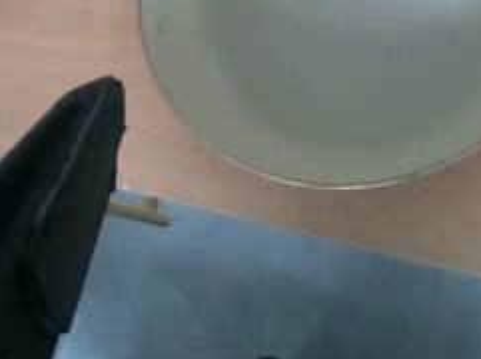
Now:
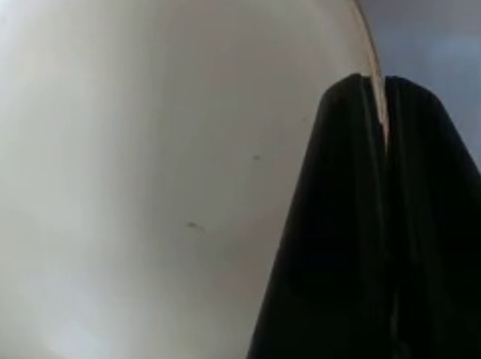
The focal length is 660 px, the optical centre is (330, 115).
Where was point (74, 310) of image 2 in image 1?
out of view
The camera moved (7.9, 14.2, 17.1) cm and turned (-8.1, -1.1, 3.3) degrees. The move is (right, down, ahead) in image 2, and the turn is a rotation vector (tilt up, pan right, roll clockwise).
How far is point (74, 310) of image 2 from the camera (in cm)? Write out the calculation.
Match in image 1: out of view, so can't triangulate
Depth ≈ 16.7 cm
